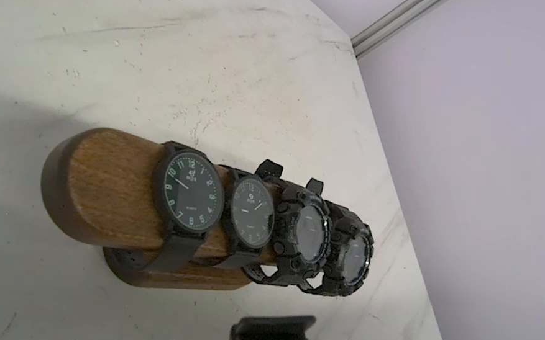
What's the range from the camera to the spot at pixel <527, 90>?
approx. 695 mm
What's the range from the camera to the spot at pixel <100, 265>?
approx. 263 mm
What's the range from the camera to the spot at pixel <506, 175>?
approx. 692 mm
